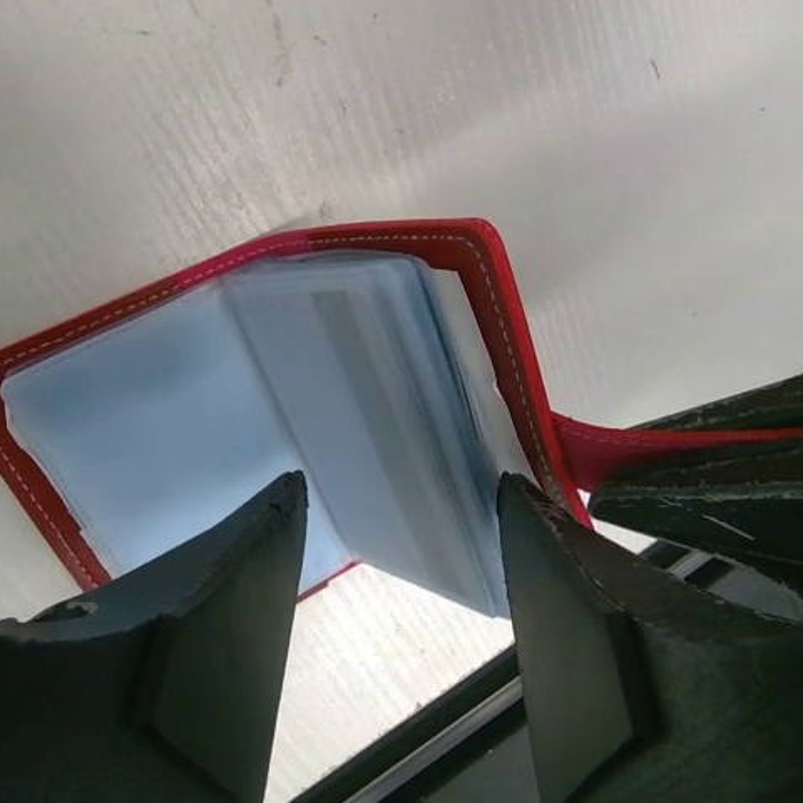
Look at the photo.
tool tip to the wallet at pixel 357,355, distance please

3.2 centimetres

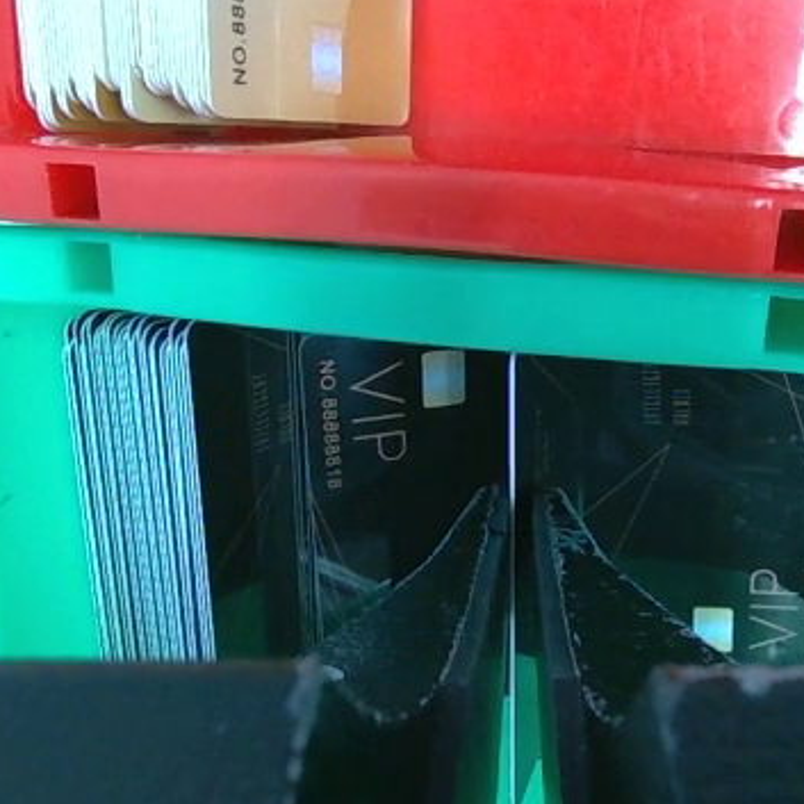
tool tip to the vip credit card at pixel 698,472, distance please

3.6 centimetres

